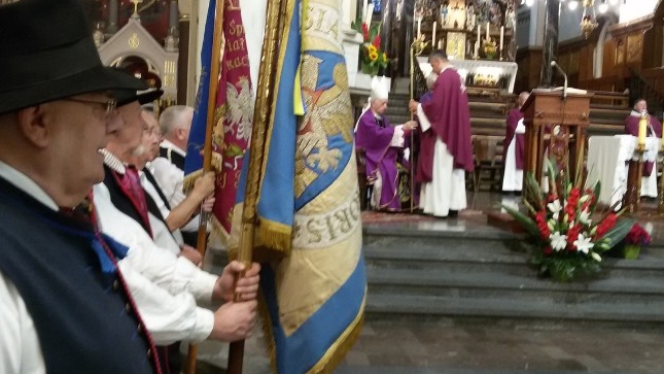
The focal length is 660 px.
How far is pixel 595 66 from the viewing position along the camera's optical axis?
19.4 m

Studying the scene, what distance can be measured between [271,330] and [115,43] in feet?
54.0

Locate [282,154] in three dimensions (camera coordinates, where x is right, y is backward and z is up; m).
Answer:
(-0.16, -2.07, 0.10)

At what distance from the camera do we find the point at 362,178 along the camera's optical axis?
7.61m

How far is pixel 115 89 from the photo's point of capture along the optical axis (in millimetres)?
1131

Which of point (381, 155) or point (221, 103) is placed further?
point (381, 155)

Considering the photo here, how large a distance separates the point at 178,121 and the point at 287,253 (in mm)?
1850

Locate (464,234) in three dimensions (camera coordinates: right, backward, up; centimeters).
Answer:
(115, -576, -41)

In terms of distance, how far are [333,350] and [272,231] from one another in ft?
1.59

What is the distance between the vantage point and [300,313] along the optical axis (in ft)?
7.22

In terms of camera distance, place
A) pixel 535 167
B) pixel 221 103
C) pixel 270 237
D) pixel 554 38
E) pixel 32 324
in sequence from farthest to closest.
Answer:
pixel 554 38
pixel 535 167
pixel 221 103
pixel 270 237
pixel 32 324

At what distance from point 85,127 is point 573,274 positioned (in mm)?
4754

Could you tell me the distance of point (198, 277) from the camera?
2091mm

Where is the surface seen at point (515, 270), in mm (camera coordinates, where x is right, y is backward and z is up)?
(1507, -5481, -685)

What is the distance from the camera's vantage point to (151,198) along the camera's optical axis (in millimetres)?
2665

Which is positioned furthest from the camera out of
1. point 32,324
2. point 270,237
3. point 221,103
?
point 221,103

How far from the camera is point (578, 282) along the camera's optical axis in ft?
17.1

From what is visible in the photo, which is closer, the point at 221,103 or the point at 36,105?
the point at 36,105

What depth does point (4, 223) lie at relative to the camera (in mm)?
1006

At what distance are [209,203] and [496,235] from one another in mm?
3596

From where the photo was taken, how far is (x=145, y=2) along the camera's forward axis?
1785cm

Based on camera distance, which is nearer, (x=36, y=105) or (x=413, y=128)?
(x=36, y=105)

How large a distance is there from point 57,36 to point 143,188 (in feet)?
5.10
